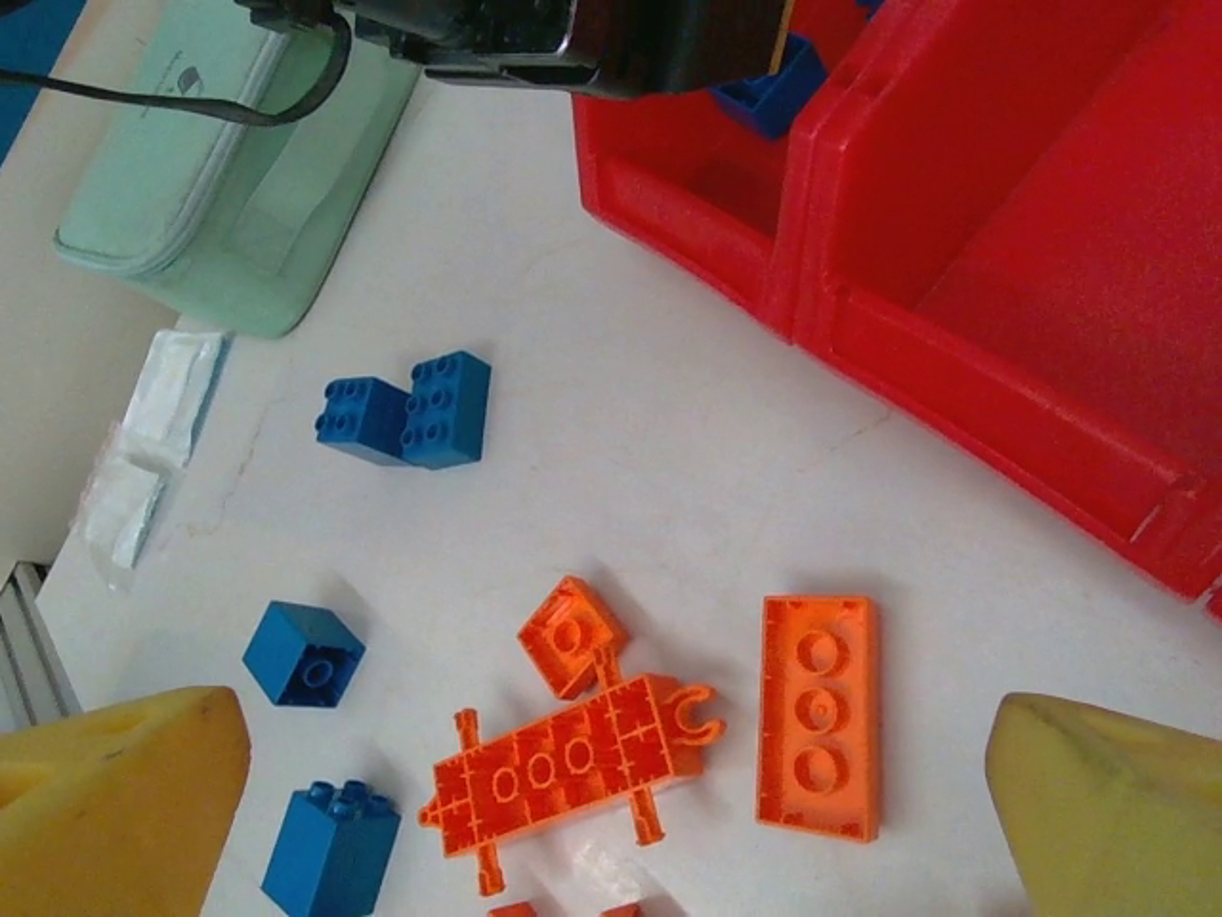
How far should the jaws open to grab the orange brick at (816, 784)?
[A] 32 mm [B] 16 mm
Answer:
A
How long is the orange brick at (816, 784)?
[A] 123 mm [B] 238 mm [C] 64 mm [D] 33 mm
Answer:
C
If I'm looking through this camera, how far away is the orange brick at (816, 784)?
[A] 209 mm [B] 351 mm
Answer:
A
